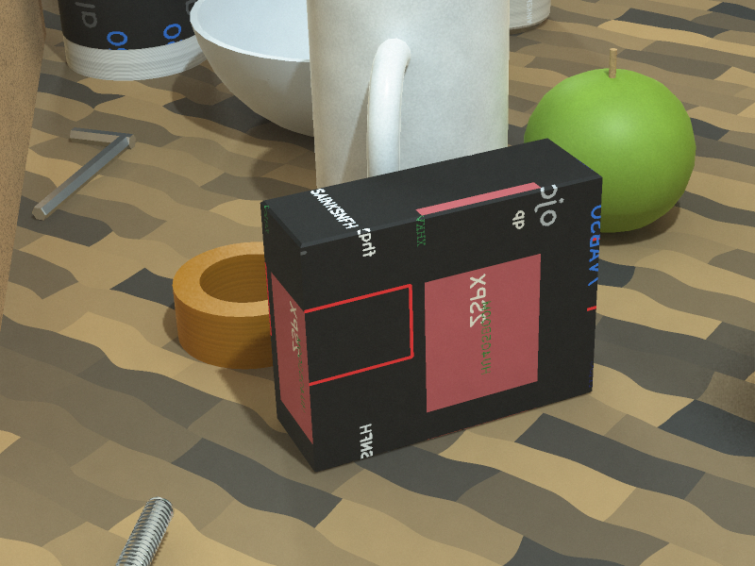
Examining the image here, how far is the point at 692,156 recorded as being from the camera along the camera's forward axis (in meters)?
0.509

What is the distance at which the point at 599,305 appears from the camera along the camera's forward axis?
0.484 meters

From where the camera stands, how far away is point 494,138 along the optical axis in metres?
0.484

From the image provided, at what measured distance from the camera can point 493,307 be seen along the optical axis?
0.407 metres

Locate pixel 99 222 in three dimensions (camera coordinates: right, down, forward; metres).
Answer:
(-0.104, -0.023, 0.549)

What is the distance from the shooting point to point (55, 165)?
23.41 inches

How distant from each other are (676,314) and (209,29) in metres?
0.251

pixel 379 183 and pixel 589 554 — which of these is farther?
pixel 379 183

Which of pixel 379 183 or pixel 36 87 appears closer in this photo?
pixel 379 183

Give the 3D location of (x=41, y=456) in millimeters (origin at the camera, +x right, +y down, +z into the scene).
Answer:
(-96, 50, 419)

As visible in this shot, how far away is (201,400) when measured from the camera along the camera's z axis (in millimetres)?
442

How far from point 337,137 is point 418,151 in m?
0.028

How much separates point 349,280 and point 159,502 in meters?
0.076

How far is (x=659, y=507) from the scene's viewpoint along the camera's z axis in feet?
1.280

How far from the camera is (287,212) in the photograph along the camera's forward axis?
1.275ft

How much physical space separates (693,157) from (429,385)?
0.515 ft

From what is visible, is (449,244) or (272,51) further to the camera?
(272,51)

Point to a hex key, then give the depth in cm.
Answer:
[89, 170], 57.8 cm
